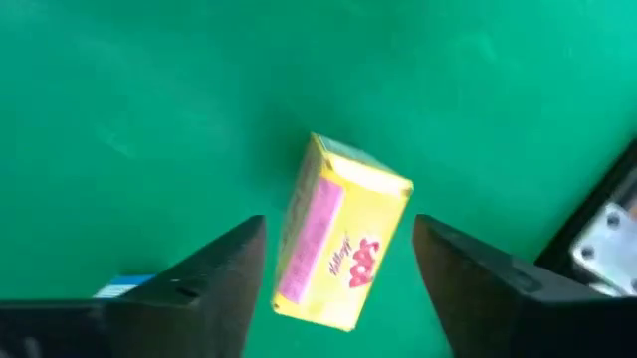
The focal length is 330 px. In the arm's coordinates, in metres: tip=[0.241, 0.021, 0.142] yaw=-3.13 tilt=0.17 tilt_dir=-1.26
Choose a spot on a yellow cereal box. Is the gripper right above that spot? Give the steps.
Yellow cereal box: at (352, 194)
Where the gripper would land: (345, 213)
Offset right in the image ~ 0.003 m
Offset up in the image ~ 0.008 m
Image right, in the arm's axes = (cos(yaw), sin(yaw)) = (cos(-3.13), sin(-3.13)) = (-1.000, -0.012)
Image up, in the arm's axes = (-sin(yaw), cos(yaw)) = (0.012, -1.000)
Move = offset right * image right + offset up * image up = 0.003 * (-1.000, -0.012) + 0.008 * (0.012, -1.000) = (-0.003, -0.008) m
Goal = tip + move = (0.241, 0.021) + (-0.003, -0.008) = (0.238, 0.013) m
Length of the move = sqrt((-0.003)**2 + (-0.008)**2) = 0.009 m
Lined up (within 0.02 m)? 0.009 < 0.02, so yes
